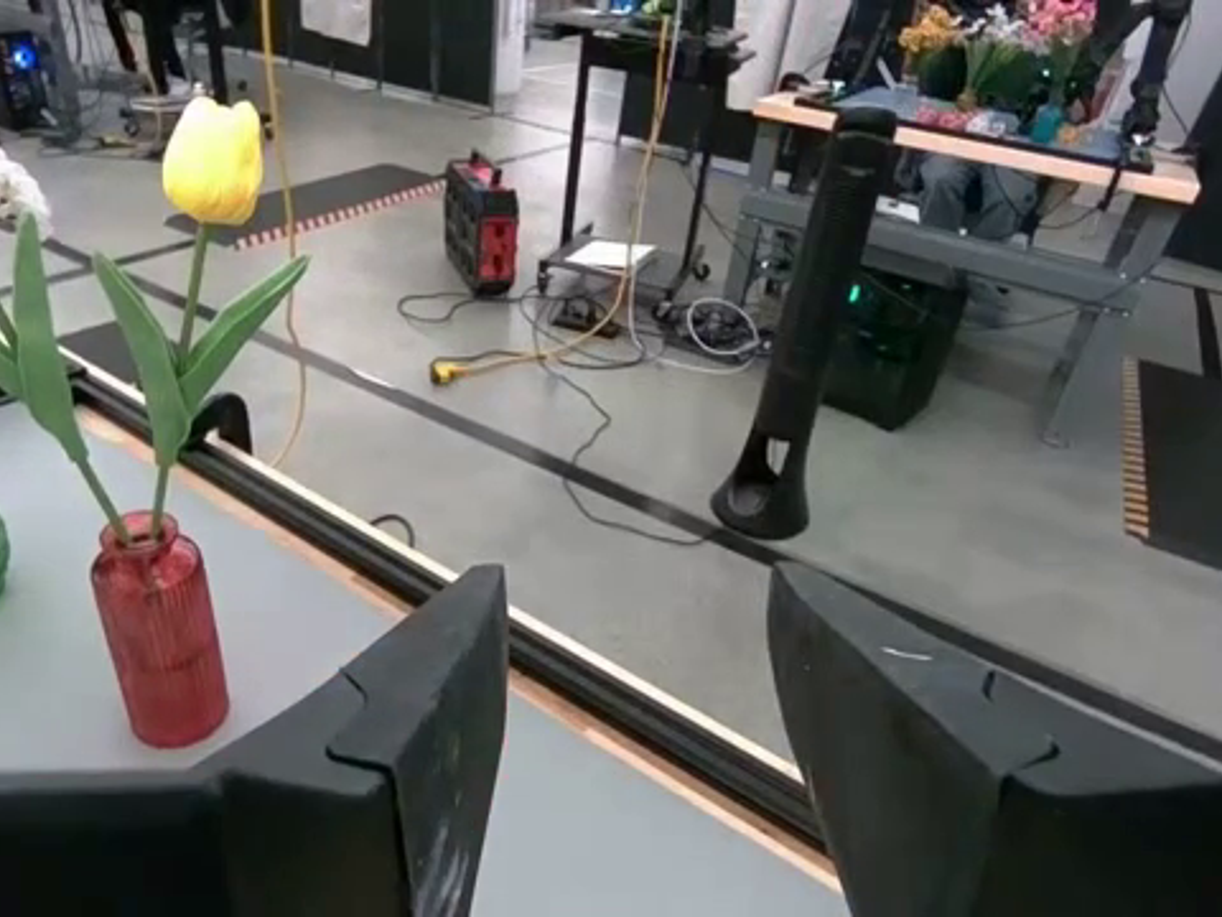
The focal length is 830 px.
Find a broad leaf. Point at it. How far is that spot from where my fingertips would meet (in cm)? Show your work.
Where the fingertips would meet: pixel (640, 601), depth ≈ 10.9 cm
Broad leaf: pixel (230, 332), depth ≈ 35.7 cm
Forward = object depth − fingertip depth = 35.7 − 10.9 = 24.8 cm
Right of the fingertips ≈ -15.4 cm
Down from the fingertips ≈ -7.4 cm
Distance = √(forward² + right² + down²) = √(24.8² + (-15.4)² + (-7.4)²) = 30.1 cm
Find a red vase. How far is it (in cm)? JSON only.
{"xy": [151, 587], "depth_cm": 39.7}
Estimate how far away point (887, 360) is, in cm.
269.8
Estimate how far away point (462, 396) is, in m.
2.631
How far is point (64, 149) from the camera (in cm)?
458.3
